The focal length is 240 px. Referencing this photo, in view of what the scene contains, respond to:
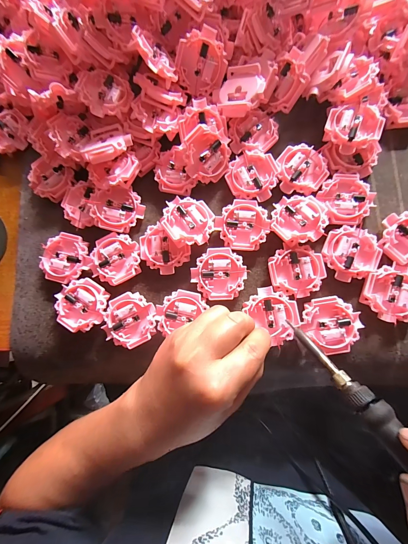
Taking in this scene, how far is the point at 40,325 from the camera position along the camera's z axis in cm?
26.6

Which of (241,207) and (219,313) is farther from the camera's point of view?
(241,207)

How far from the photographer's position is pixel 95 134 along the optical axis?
269 millimetres

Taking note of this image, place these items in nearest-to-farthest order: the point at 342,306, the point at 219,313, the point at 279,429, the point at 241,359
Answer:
1. the point at 241,359
2. the point at 219,313
3. the point at 342,306
4. the point at 279,429

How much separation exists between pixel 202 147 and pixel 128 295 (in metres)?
0.170

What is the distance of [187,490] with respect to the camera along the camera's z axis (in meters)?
0.239

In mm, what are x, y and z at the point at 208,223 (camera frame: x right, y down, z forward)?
(5, -51, 252)

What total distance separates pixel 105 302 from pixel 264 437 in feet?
0.871

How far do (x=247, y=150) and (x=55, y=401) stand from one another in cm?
69.3

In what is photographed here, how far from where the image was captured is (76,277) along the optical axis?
0.258 meters

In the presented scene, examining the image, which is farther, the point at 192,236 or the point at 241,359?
the point at 192,236

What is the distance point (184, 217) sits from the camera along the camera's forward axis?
25.0 cm

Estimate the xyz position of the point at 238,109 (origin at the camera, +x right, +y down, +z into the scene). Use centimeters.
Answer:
(3.5, -16.8, 25.3)

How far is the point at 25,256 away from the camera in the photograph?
28.1 cm

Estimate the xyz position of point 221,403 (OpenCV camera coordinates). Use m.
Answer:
(0.011, 0.086, 0.159)

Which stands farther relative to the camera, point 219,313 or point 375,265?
point 375,265

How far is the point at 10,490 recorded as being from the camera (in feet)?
0.772

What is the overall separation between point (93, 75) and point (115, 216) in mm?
146

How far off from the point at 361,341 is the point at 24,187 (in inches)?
16.08

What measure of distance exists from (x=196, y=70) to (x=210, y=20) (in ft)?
0.163

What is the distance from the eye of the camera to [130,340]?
0.247 m

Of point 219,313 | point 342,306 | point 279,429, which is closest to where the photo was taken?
point 219,313

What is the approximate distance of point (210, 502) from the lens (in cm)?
22.9
